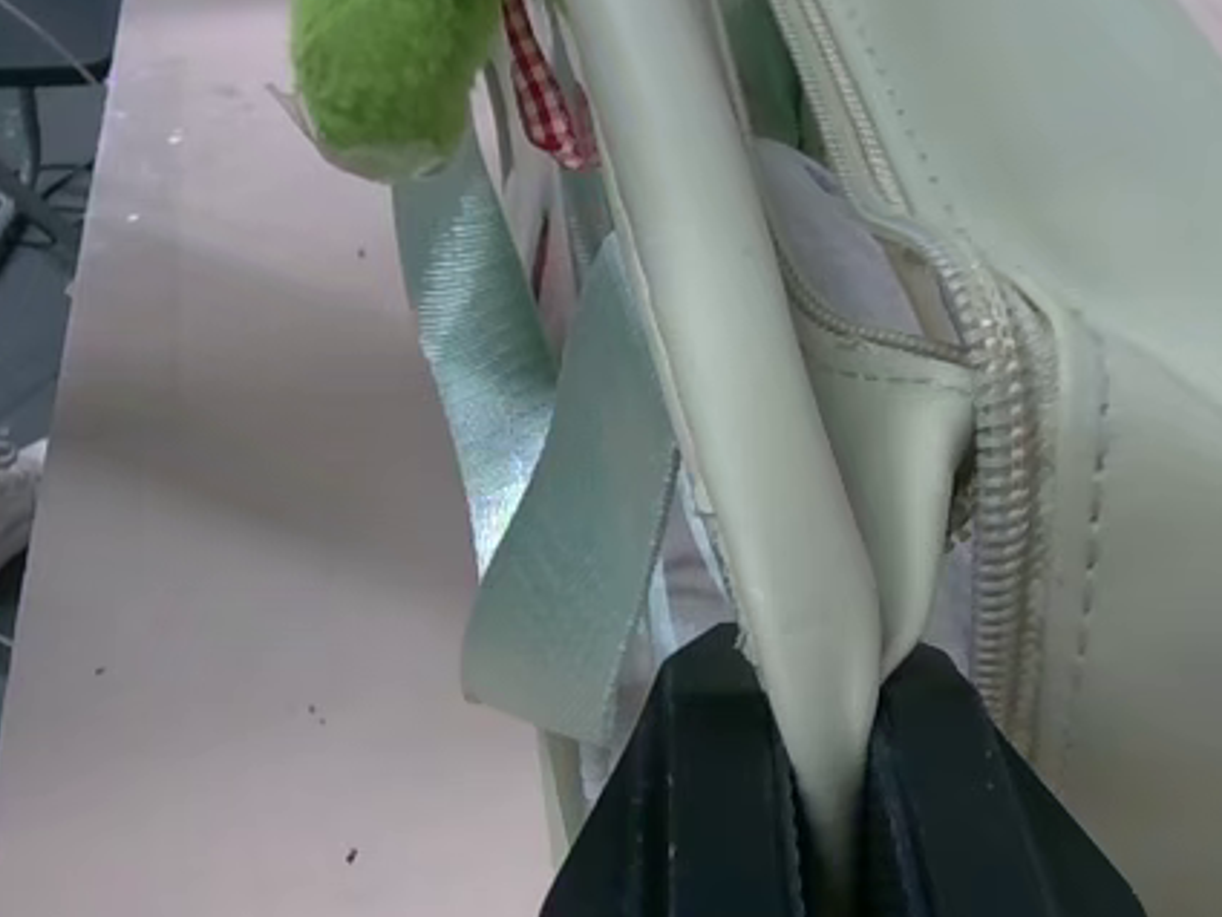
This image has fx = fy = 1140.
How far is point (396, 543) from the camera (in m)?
0.269
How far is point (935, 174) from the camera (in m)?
0.108
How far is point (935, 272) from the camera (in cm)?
9.1
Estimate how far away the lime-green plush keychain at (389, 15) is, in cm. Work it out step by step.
True size ≈ 2.4 cm
Endpoints: (292, 15), (497, 15)
Size in pixels = 497 - 292 = 205 px
Depth = focal length · true size / size in pixels = 1140 · 2.4 / 205 = 13.3 cm
